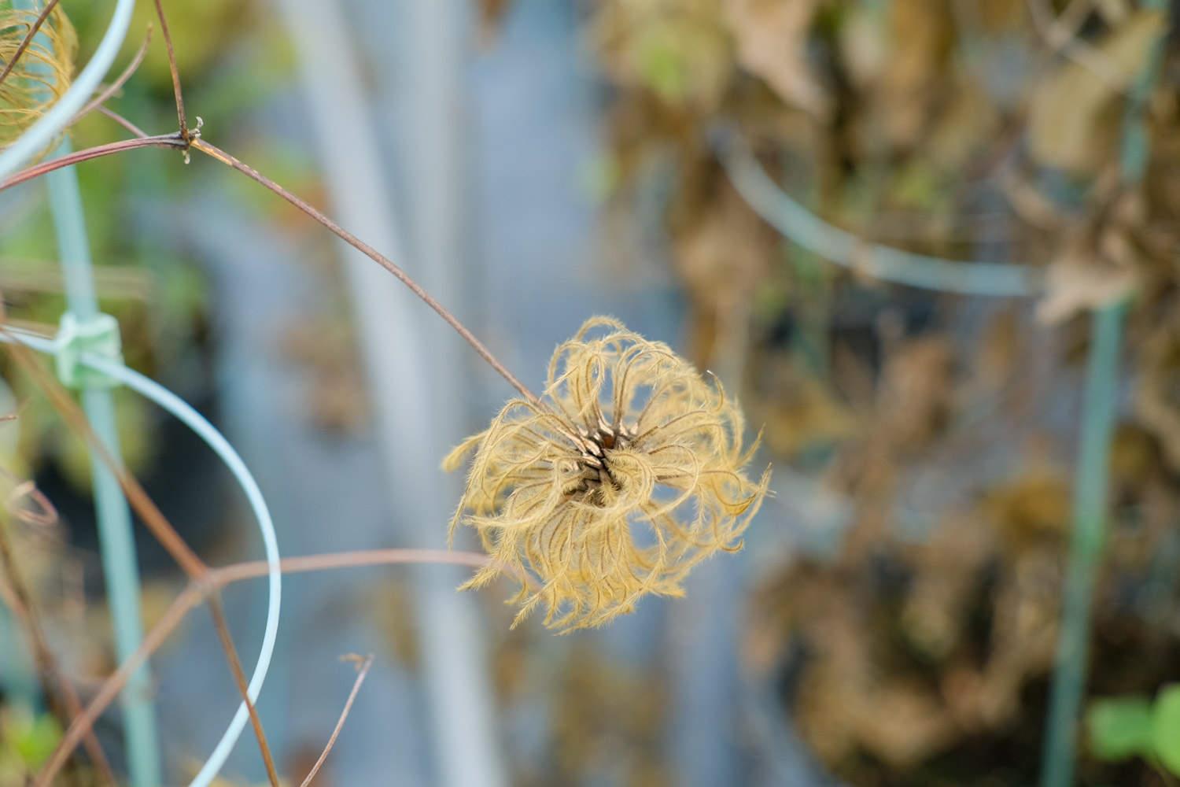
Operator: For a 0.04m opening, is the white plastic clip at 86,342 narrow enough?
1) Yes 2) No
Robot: 1)
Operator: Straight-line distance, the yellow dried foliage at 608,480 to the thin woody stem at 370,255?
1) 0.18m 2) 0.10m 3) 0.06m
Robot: 3)
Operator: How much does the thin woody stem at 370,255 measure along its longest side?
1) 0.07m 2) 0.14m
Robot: 1)
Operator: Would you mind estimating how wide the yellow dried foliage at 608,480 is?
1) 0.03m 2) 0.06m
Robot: 2)
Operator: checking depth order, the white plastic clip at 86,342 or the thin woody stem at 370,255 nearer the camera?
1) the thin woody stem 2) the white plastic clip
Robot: 1)
